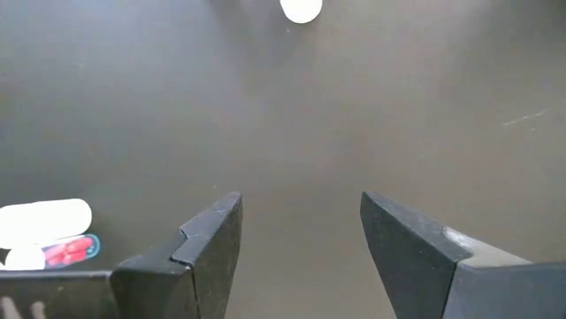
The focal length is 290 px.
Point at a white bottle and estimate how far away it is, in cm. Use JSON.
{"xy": [36, 222], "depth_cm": 22.2}
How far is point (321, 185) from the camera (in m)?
0.234
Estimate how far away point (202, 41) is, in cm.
26.2
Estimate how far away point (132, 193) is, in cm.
26.4
